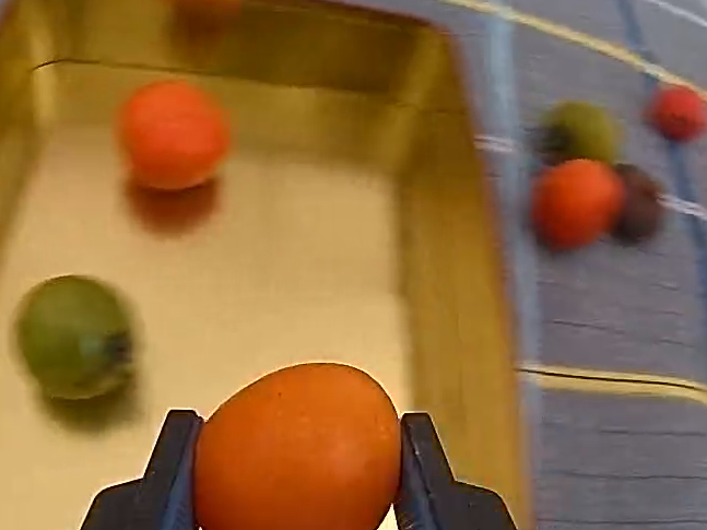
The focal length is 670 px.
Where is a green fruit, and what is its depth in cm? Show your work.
Pixel: (75, 336)
Opposite edges: (60, 277), (90, 398)
Apparent size = sqrt((90 - 60)^2 + (398 - 277)^2) = 125 px
Real size ≈ 3.5 cm
Distance = focal length * real size / apparent size = 670 * 3.5 / 125 = 18.8 cm
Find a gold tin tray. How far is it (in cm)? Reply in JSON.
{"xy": [343, 237], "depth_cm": 25.1}
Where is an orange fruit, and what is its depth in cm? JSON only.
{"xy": [301, 454], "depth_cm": 10.0}
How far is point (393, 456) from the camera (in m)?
0.107
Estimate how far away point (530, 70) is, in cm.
33.4
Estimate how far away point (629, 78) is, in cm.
35.1
